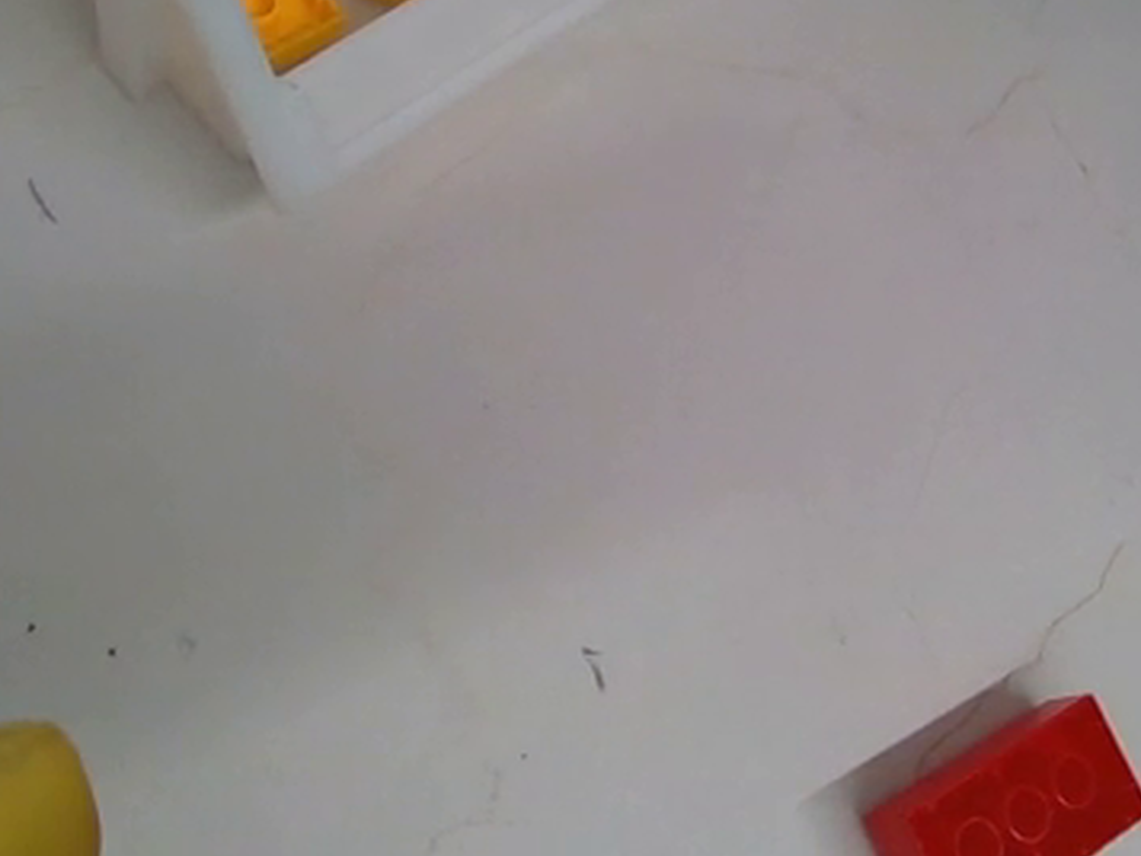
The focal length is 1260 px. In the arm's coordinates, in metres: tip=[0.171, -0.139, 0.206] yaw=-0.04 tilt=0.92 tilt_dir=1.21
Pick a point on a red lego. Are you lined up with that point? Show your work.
Red lego: pixel (1037, 796)
Going straight down, the gripper lands at: (366, 836)
Gap right in the image ≈ 0.153 m
Gap up in the image ≈ 0.008 m
Image right, in the arm's axes = (cos(yaw), sin(yaw)) = (cos(-0.04), sin(-0.04)) = (0.999, -0.040)
Image up, in the arm's axes = (-sin(yaw), cos(yaw)) = (0.040, 0.999)
Move = gap right × image right + gap up × image up = 0.153 × (0.999, -0.040) + 0.008 × (0.040, 0.999) = (0.153, 0.002) m
Goal = tip + move = (0.171, -0.139) + (0.153, 0.002) = (0.324, -0.137) m
Length of the move = √(0.153² + 0.002²) = 0.153 m
Lined up (within 0.02 m)? 0.153 ≥ 0.02, so no
